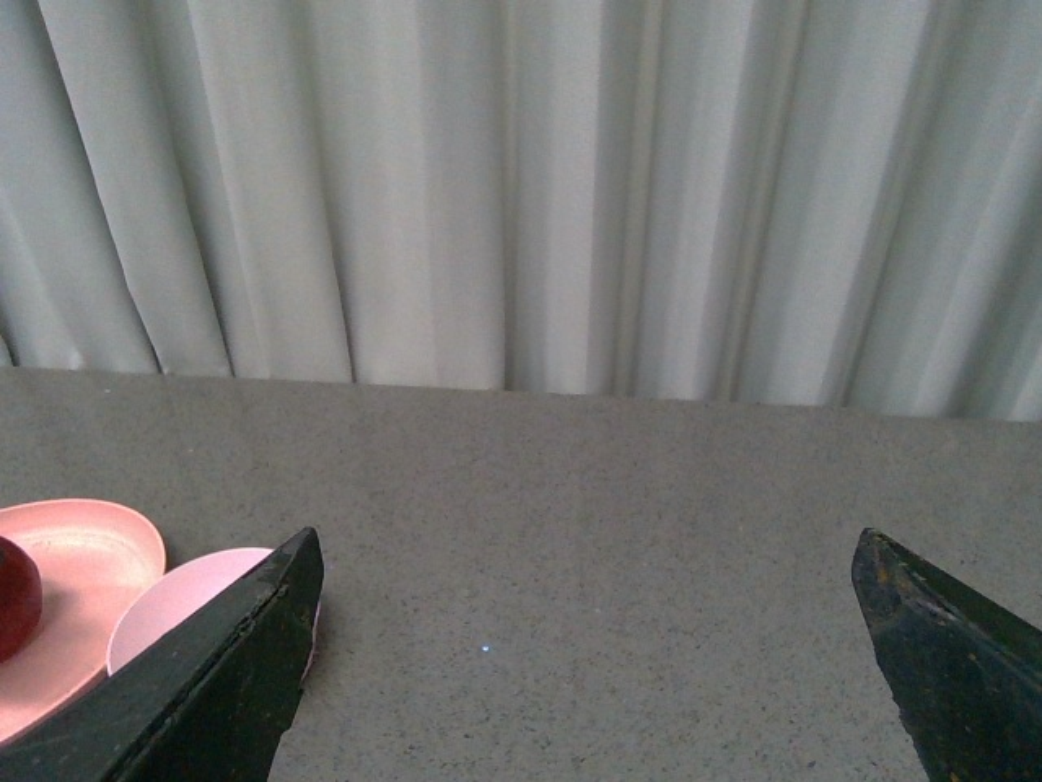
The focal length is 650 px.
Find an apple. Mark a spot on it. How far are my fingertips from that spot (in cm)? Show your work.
Where the fingertips would meet: at (572, 544), depth ≈ 10.0 cm
Apple: at (20, 574), depth ≈ 41.5 cm
Forward = object depth - fingertip depth = 41.5 - 10.0 = 31.5 cm
Right of the fingertips ≈ -33.2 cm
Down from the fingertips ≈ 9.1 cm
Distance = sqrt(forward^2 + right^2 + down^2) = sqrt(31.5^2 + (-33.2)^2 + 9.1^2) = 46.7 cm
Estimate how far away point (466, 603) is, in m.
0.46
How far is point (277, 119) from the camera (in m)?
0.59
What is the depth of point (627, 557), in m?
0.51
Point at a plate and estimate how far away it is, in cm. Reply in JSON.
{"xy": [95, 549], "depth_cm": 50.7}
